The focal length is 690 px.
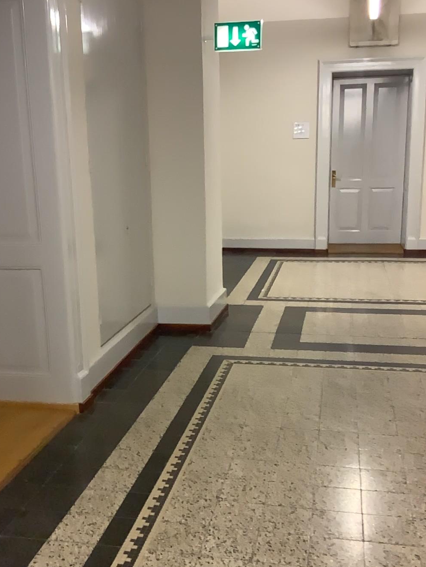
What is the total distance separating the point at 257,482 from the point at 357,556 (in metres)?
0.65

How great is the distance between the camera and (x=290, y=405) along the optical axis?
3.93 metres

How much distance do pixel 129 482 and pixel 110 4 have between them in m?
3.02

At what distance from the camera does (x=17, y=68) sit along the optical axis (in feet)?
11.6

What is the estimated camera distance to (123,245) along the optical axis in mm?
4819

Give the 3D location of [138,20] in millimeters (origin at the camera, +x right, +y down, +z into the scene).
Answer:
(-525, -1869, 4899)

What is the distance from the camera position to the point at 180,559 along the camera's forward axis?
2472 millimetres

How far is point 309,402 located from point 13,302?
178 cm

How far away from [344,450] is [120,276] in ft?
6.92

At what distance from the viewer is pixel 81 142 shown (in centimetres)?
376

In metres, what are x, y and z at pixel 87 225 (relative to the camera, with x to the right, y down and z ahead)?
(-0.71, -0.33, 3.91)

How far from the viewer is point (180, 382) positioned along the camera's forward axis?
4306 mm

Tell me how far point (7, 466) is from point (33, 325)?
3.00ft

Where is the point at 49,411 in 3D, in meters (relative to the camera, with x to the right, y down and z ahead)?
(-0.92, 0.72, 3.83)

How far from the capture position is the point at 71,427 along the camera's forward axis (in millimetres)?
3631

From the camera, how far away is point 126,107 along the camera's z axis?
4808mm

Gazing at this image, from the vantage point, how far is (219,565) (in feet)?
7.99
